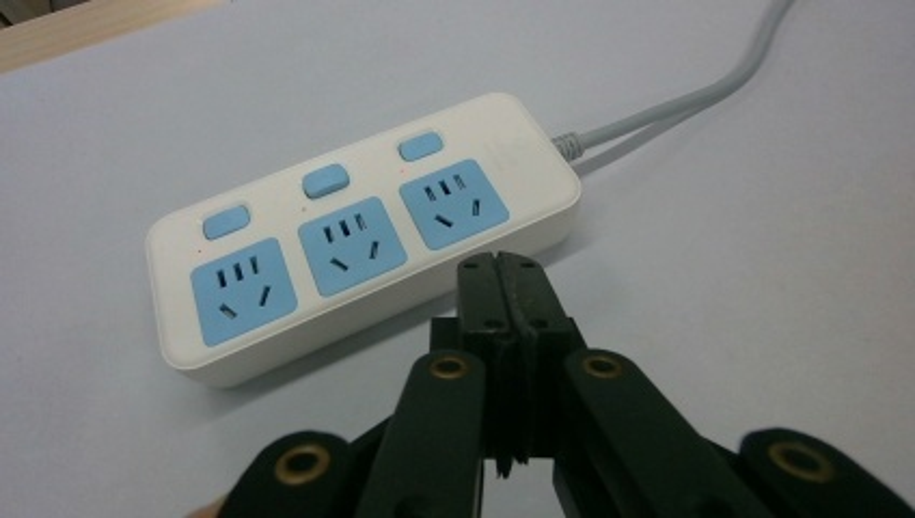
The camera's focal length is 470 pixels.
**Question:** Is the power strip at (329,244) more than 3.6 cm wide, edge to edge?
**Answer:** Yep.

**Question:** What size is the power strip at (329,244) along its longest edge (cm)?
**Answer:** Around 16.4 cm.

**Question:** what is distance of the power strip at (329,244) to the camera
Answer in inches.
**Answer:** Around 6.9 in.

